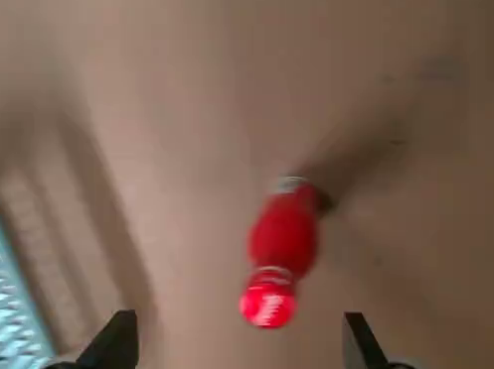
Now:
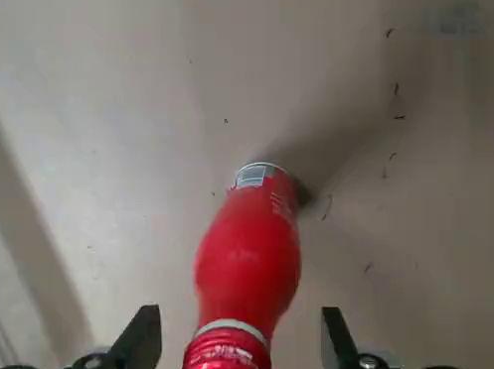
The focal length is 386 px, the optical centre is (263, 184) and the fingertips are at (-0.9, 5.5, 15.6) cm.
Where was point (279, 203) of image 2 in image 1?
[306, 206]
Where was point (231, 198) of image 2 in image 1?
[271, 201]
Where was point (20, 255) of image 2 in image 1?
[109, 247]
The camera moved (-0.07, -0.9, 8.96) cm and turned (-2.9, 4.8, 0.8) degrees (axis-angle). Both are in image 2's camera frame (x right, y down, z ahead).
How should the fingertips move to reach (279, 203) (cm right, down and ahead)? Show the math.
Same point in image 1: (306, 206)
Lens distortion: small
With the camera's turn undone = (306, 206) rotated by (2.9, -4.8, -0.8) degrees = (274, 186)
Shift in y = 186 - 203 = -17 px
Pixels from centre = 186 - 184 = 2 px
Depth = (focal length * move down - pixels from centre * move ahead) / shift = (386 * (-0.9) - 2 * 8.96) / (-17) = (-347.4 - 17.92) / (-17) = -365.32 / (-17) = 21.5 cm
Right of the camera = (x - centre x) * depth / focal length = (279 - 263) * 21.5 / 386 = 0.9 cm
Down from the camera = (y - centre y) * depth / focal length = (203 - 184) * 21.5 / 386 = 1.1 cm
Offset = (right, down, depth) - fingertips = (0.9, 1.1, 21.5) - (-0.9, 5.5, 15.6) = (1.8, -4.4, 5.9) cm
Between the fingers? no
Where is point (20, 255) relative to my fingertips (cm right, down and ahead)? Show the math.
Same point in image 1: (109, 247)
Lens distortion: small
With the camera's turn undone = (109, 247) rotated by (2.9, -4.8, -0.8) degrees = (72, 232)
Shift in x = 72 - 20 = 52 px
Pixels from centre = 72 - 263 = -191 px
Depth = (focal length * move right - pixels from centre * move ahead) / shift = (386 * (-0.07) - (-191) * 8.96) / 52 = (-27.02 - (-1711.36)) / 52 = 1684.34 / 52 = 32.4 cm
Right of the camera ~ -20.7 cm
Down from the camera ~ 6.0 cm
Offset = (right, down, depth) - fingertips = (-20.7, 6.0, 32.4) - (-0.9, 5.5, 15.6) = (-19.8, 0.5, 16.8) cm
Between the fingers? no
